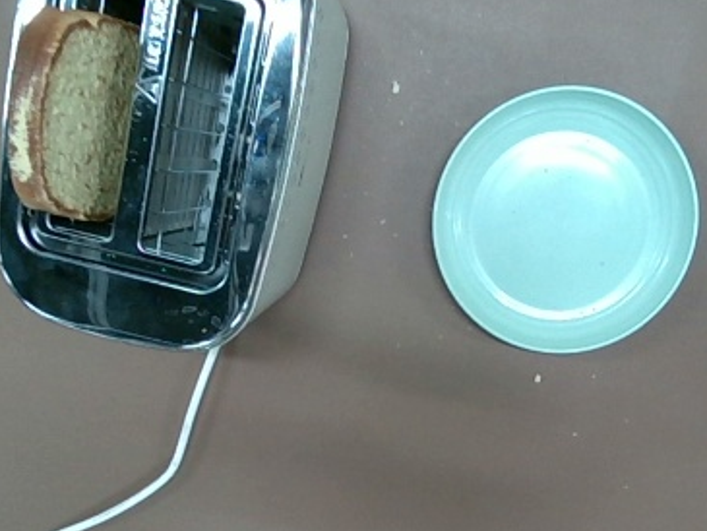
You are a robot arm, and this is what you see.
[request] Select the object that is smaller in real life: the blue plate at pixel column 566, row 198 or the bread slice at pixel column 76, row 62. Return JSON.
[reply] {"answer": "bread slice"}
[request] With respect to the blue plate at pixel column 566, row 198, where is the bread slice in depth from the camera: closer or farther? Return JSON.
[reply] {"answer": "closer"}
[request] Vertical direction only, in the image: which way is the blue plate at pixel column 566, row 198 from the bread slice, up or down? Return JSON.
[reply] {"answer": "down"}
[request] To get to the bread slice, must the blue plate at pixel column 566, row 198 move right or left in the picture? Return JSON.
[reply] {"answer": "left"}
